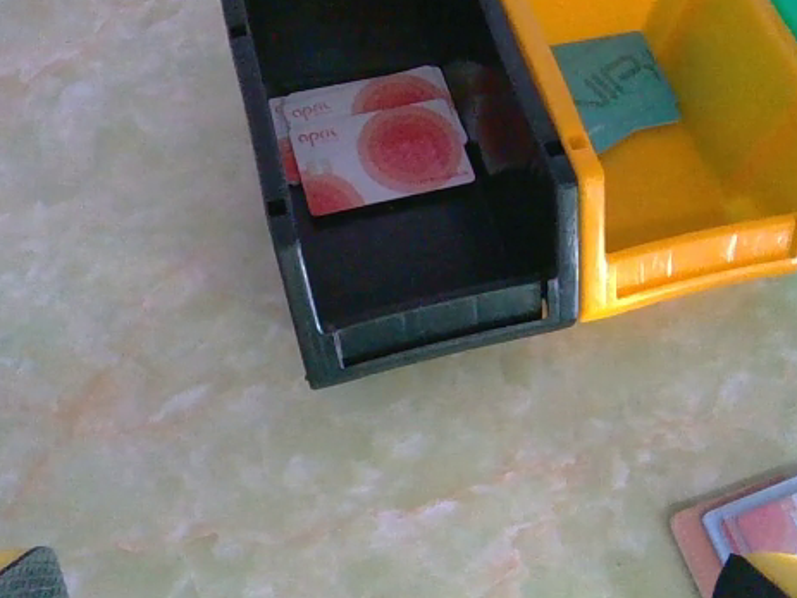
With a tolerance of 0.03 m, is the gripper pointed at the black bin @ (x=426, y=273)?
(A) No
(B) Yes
A

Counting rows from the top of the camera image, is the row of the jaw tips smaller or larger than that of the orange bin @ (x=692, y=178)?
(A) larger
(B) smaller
A

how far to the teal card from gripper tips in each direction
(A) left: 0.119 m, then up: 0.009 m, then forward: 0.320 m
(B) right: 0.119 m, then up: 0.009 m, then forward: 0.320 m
B

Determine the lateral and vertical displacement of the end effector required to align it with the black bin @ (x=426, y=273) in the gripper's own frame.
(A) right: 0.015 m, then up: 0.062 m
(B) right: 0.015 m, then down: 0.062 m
B

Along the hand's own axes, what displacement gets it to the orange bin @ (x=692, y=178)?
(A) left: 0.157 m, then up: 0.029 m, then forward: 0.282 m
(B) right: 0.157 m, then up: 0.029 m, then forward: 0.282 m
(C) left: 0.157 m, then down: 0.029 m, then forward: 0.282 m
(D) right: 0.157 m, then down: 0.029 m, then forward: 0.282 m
D

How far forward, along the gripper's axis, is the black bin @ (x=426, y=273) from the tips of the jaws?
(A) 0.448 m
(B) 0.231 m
B

